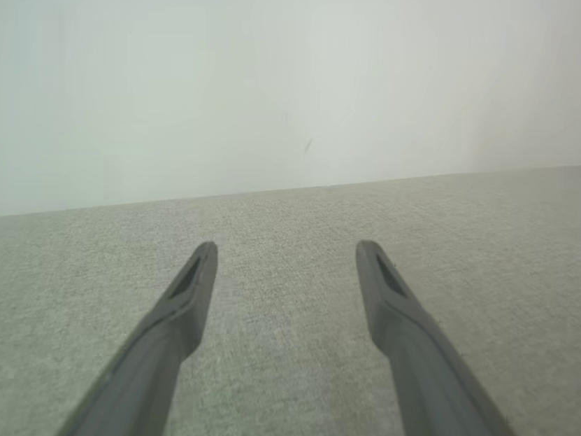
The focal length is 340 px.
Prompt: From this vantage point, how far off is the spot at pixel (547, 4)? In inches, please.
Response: 20.3 in

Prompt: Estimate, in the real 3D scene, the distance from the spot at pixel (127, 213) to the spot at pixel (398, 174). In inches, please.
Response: 17.0 in

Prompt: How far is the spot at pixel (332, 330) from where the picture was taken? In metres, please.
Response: 0.138 m

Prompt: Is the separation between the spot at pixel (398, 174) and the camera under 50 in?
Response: Yes

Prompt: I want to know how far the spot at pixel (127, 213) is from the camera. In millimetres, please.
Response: 238 mm

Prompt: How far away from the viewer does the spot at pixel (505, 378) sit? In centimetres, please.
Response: 12.2 cm

